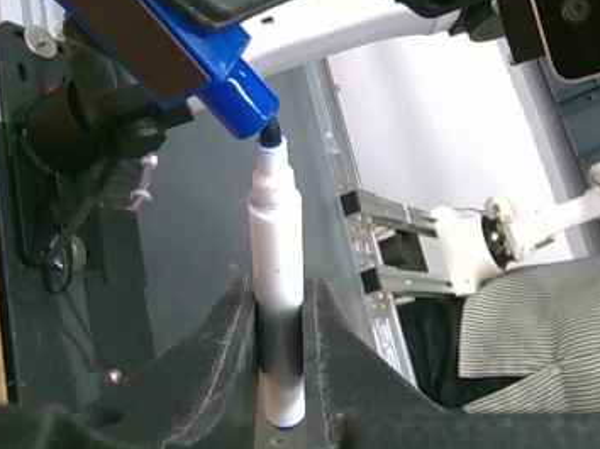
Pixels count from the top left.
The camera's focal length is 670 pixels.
Q: Find the distance between pixel (178, 327) and the camera. In cm, please. Roughly is fine.
A: ~57 cm
Q: Tell me how far into the scene pixel (451, 139) sits, measured from the camera. In cm, please. Roughly is fine.
A: ~206 cm
Q: What distance separates pixel (331, 363) from the camera (cm)? Roughly is fine.
A: ~9 cm
Q: Estimate depth: pixel (521, 5). In cm, please. Roughly is fine.
A: ~20 cm
Q: In the actual world, pixel (0, 61) is how far from pixel (178, 327) (cm)? Roughly is fine.
A: ~25 cm
